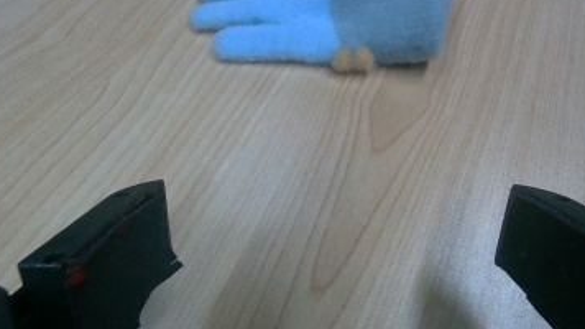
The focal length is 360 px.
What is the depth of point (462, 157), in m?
0.14
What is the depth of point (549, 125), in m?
0.14
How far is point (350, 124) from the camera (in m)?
0.15
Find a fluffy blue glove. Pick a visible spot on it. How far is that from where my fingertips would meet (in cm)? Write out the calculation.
Where the fingertips would meet: pixel (331, 209), depth ~ 11.4 cm
Fluffy blue glove: pixel (342, 27), depth ~ 16.1 cm
Forward = object depth - fingertip depth = 16.1 - 11.4 = 4.7 cm
Right of the fingertips ~ 0.9 cm
Down from the fingertips ~ -7.9 cm
Distance = sqrt(forward**2 + right**2 + down**2) = sqrt(4.7**2 + 0.9**2 + (-7.9)**2) = 9.2 cm
